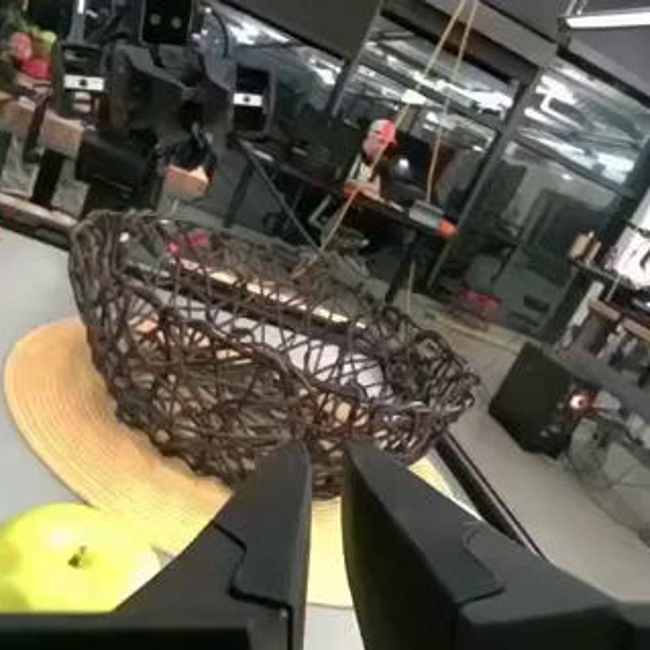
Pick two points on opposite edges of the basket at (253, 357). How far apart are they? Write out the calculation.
True span ≈ 24.8 cm
Edges: (84, 323), (461, 412)
Span in the image = √((461 - 84)² + (412 - 323)²) = 387 px
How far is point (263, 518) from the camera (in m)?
0.08
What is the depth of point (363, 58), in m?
4.71
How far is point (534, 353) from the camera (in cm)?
356.5
